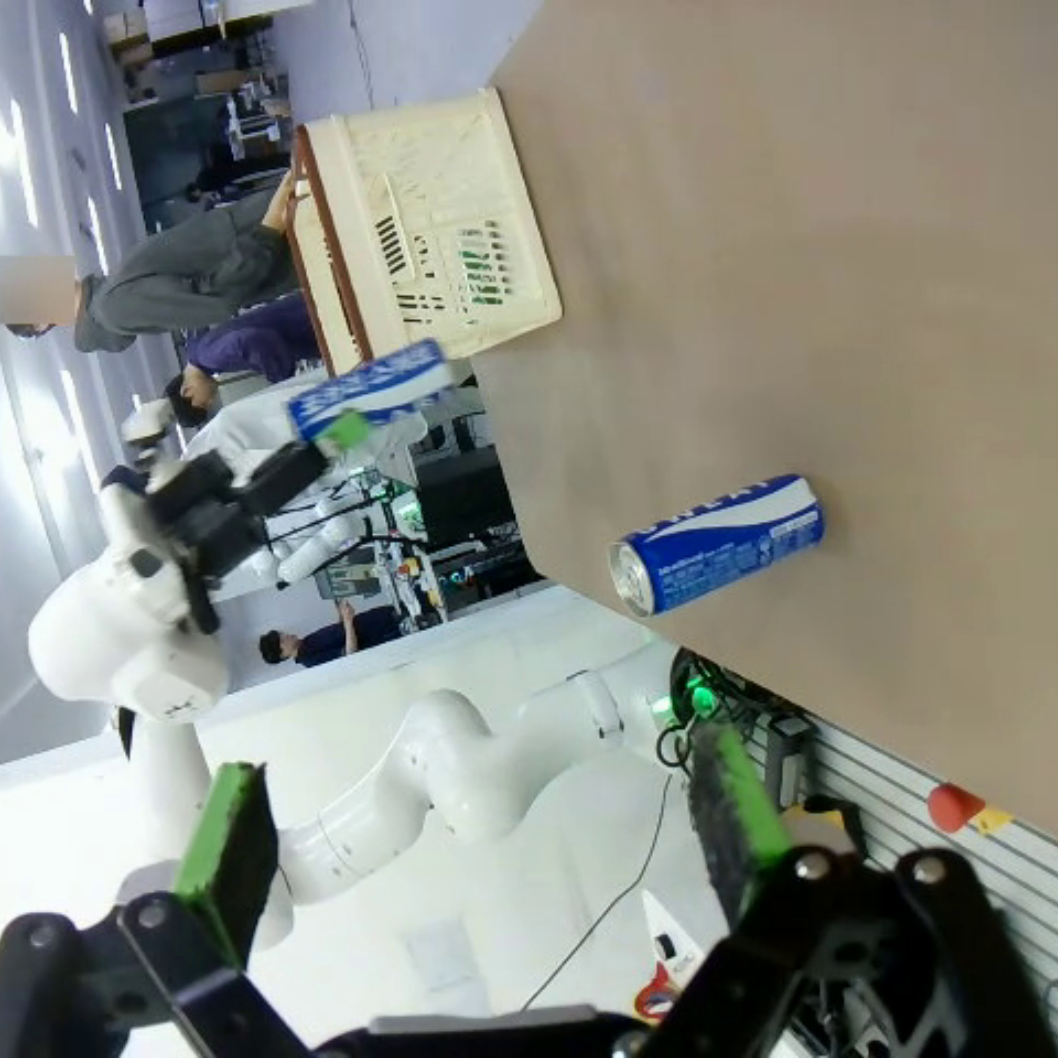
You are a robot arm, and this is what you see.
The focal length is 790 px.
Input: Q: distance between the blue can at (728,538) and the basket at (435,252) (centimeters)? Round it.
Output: Around 42 cm, point to point.
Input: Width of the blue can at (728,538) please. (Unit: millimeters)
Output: I'd estimate 50 mm.
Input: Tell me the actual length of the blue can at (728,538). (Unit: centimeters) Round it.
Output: 14 cm or so.
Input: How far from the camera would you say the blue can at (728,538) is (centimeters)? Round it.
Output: That's 46 cm.
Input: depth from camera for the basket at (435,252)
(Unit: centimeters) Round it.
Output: Estimated at 72 cm.
